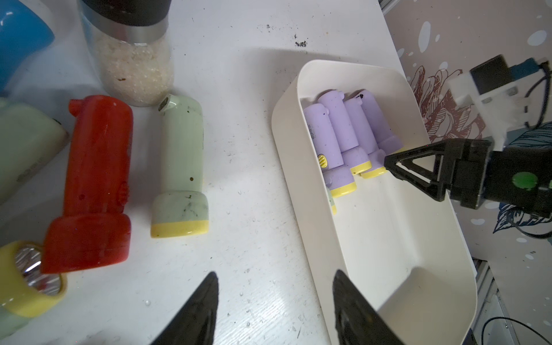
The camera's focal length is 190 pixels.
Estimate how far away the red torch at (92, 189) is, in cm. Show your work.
Physical span: about 11.8 cm
Edges: (84, 269), (102, 95)
Span in the image = sqrt((102 - 84)^2 + (269 - 95)^2) = 175 px
Distance = focal length * physical span / span in the image = 190 * 11.8 / 175 = 12.8 cm
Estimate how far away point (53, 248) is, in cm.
12.0
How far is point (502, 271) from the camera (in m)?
0.501
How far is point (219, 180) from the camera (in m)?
0.216
